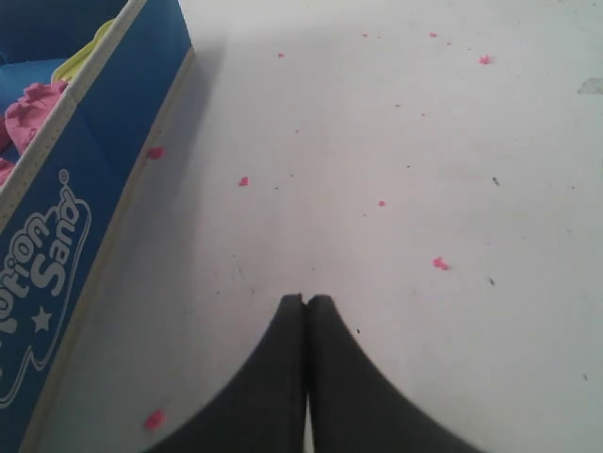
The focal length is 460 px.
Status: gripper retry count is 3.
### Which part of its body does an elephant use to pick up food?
Its trunk

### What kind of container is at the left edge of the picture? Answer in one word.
Box

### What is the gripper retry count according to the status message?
The gripper retry count is 3.

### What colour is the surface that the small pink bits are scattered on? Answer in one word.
White

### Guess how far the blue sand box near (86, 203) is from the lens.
Approximately 11.1 inches

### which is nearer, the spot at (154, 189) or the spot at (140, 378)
The spot at (140, 378)

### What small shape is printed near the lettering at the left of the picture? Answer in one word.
Star

